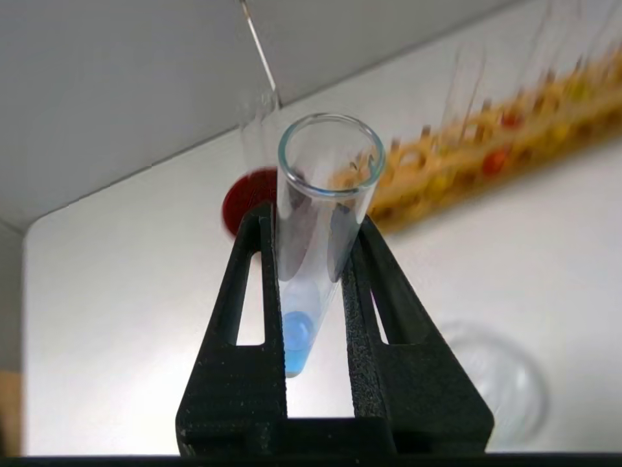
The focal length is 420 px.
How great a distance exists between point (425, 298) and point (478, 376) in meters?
0.079

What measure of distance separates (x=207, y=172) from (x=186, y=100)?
0.095 m

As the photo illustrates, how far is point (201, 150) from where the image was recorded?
1.797 feet

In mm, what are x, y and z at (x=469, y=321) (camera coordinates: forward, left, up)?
(390, -141, -79)

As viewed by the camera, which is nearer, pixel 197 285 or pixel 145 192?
pixel 197 285

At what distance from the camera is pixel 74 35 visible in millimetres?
367

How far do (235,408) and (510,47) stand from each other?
0.569 meters

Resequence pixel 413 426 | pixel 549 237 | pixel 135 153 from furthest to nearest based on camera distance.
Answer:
pixel 135 153
pixel 549 237
pixel 413 426

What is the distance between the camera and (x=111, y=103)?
44.2cm

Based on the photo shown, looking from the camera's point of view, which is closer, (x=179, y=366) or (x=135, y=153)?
(x=179, y=366)

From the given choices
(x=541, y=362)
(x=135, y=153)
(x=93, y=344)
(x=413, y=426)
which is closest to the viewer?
(x=413, y=426)

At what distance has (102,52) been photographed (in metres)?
0.390

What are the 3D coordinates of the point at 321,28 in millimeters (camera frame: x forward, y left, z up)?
(455, -10, 224)

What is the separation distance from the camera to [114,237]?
1.696 ft

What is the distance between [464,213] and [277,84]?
0.850 feet

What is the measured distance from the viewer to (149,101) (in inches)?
18.02

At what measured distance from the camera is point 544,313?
0.381m

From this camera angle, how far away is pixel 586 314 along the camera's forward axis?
37.4cm

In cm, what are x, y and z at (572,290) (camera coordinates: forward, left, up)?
(38.5, -22.6, -4.9)

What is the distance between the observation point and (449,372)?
0.253ft

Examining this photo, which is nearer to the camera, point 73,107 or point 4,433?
point 73,107

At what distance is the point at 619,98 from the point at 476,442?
0.397 meters

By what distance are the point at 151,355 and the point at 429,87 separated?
442 mm
